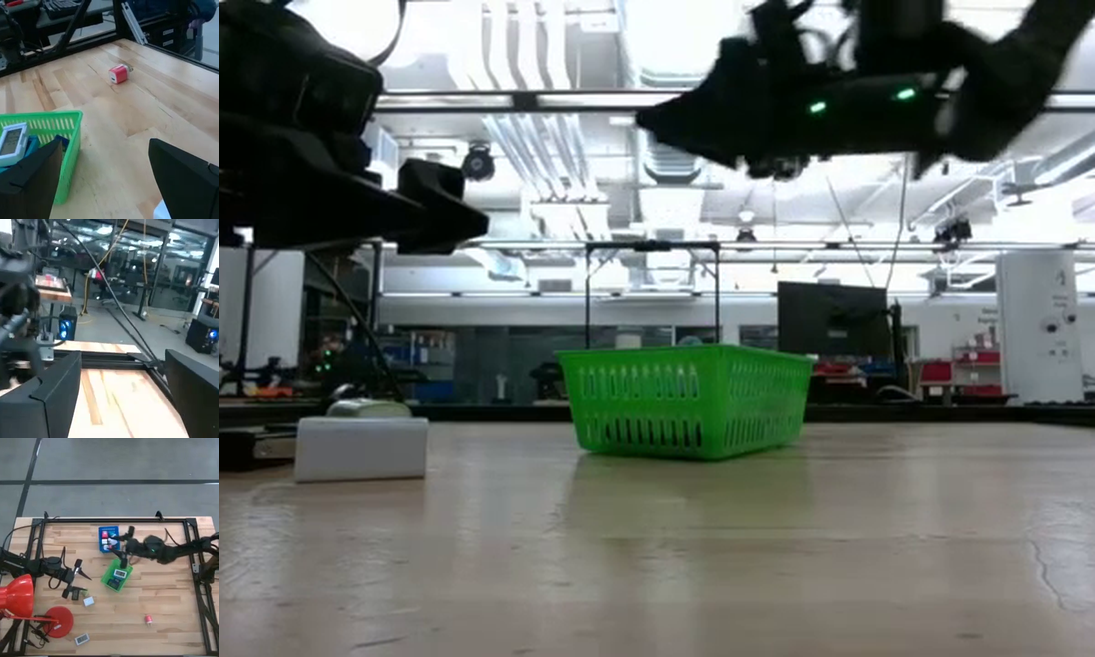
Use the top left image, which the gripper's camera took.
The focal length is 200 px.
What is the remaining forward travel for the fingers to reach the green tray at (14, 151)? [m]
0.107
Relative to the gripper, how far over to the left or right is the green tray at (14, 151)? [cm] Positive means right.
-9.9
